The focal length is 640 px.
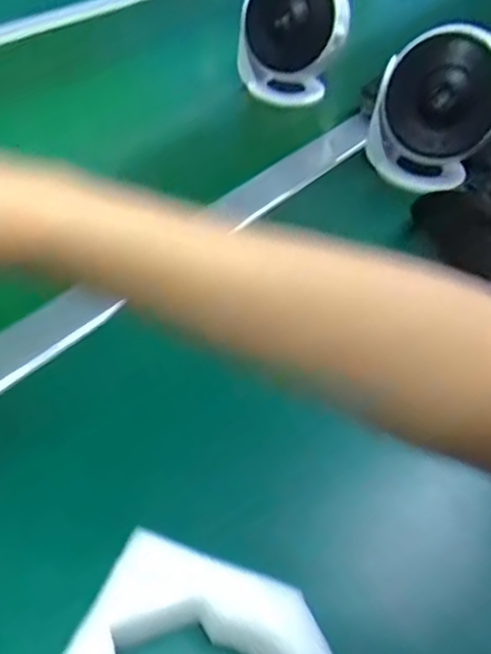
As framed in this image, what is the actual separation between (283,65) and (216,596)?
60.3 centimetres

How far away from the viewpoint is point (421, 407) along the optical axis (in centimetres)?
23.1

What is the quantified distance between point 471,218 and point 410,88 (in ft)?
0.504

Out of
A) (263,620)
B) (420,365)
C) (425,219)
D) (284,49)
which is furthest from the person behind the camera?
(284,49)

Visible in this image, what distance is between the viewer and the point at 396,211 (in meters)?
0.557

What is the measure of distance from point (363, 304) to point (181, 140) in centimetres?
66.8

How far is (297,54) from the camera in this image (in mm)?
711

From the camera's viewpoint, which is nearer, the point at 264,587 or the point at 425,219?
the point at 264,587

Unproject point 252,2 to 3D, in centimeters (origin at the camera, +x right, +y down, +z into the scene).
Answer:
(0.6, -33.0, 71.3)

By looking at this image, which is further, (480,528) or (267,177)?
(267,177)

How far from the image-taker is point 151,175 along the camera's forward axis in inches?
34.57

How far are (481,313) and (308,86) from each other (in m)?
0.610

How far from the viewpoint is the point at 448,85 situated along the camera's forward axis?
22.77 inches

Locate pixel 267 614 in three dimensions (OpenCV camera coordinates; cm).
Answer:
(1.0, 12.3, 26.1)

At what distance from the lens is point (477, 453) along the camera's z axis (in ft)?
0.741

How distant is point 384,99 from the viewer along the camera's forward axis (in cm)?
60.6

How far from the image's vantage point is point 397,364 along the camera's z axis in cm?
23.0

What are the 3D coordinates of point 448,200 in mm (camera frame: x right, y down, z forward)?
(154, -94, 515)

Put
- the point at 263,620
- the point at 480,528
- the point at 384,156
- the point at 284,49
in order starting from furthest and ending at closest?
the point at 284,49 → the point at 384,156 → the point at 480,528 → the point at 263,620

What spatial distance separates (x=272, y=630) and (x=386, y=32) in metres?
1.249

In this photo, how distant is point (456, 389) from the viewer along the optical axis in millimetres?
220

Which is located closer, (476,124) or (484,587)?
(484,587)

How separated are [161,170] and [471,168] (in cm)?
39.0
